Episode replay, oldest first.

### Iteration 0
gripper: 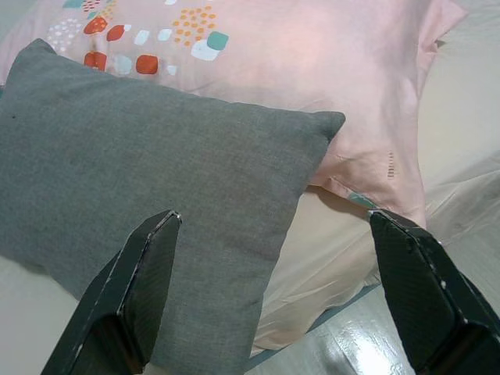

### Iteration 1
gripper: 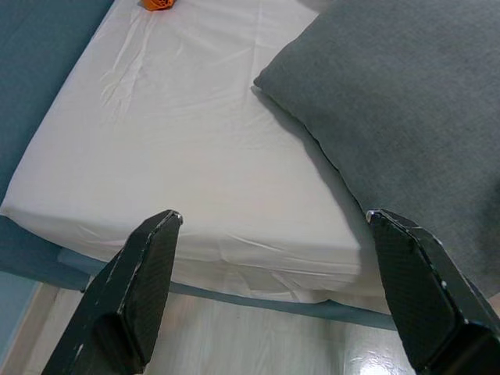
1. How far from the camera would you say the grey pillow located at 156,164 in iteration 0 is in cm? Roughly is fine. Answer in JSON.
{"answer_cm": 26}
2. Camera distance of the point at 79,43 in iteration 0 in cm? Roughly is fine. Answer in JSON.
{"answer_cm": 42}
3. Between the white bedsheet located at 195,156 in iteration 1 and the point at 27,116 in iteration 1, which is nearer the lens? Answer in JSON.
{"answer": "white bedsheet located at 195,156 in iteration 1"}
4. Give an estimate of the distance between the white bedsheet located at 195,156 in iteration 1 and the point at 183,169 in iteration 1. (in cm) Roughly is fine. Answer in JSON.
{"answer_cm": 3}
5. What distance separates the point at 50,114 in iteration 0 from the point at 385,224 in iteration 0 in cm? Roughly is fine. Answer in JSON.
{"answer_cm": 32}
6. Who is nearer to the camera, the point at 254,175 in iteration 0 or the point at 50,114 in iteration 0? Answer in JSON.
{"answer": "point at 254,175 in iteration 0"}
